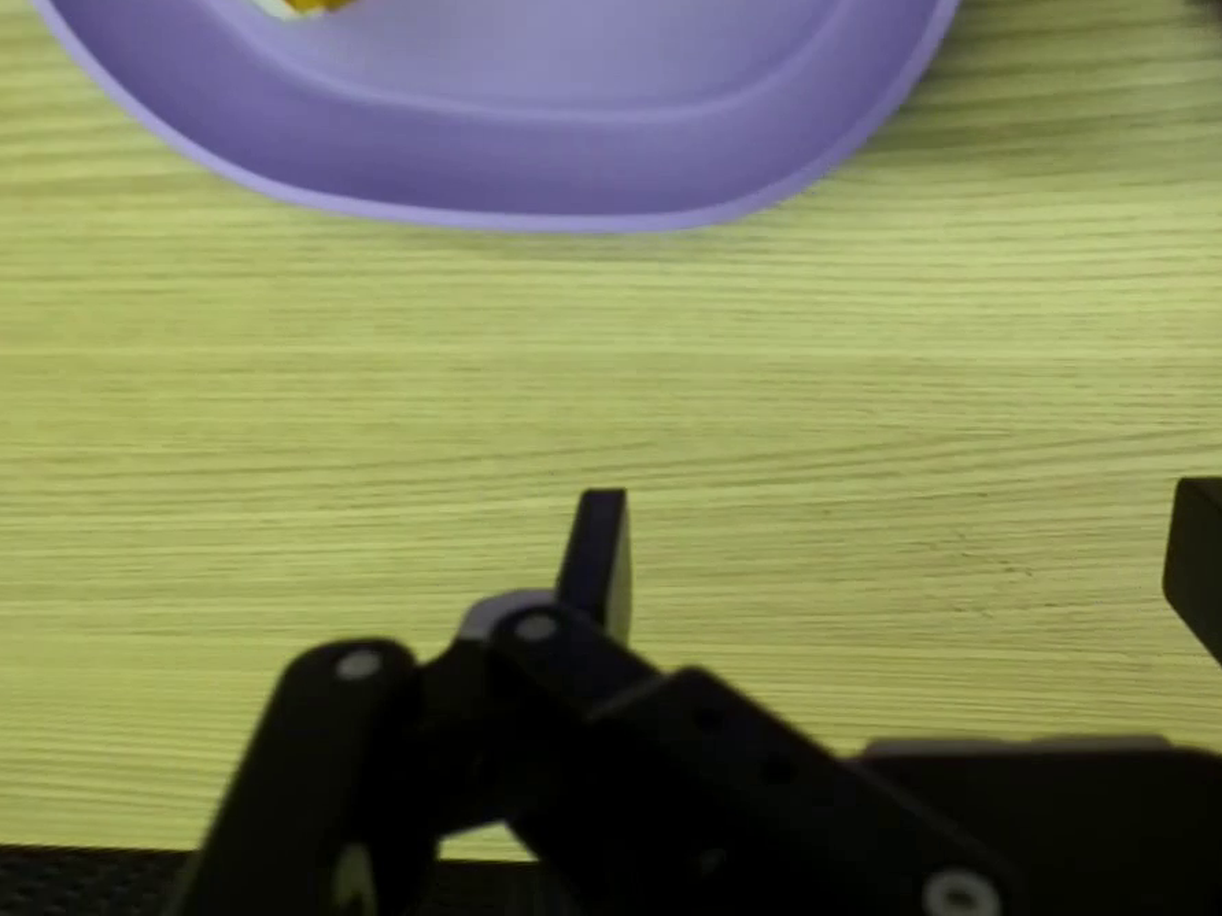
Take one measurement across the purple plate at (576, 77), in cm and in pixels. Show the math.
True span ≈ 16.5 cm
Opposite edges: (98, 80), (915, 80)
Span in the image = 915 - 98 = 817 px
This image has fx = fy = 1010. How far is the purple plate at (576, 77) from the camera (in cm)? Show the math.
Distance = focal length × true span / span in the image = 1010 × 16.5 / 817 = 20.4 cm
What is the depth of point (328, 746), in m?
0.096
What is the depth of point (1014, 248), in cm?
23.5
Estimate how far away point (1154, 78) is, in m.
0.211
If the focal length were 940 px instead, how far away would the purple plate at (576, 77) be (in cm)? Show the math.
Distance = focal length × true span / span in the image = 940 × 16.5 / 817 = 19.0 cm
